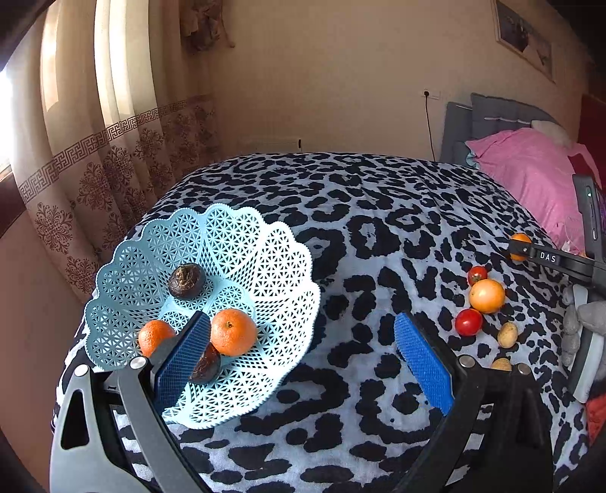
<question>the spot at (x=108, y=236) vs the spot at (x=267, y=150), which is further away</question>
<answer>the spot at (x=267, y=150)</answer>
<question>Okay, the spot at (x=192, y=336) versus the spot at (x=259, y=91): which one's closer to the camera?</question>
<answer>the spot at (x=192, y=336)</answer>
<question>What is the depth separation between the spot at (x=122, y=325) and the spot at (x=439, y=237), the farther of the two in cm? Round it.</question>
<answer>11 cm</answer>
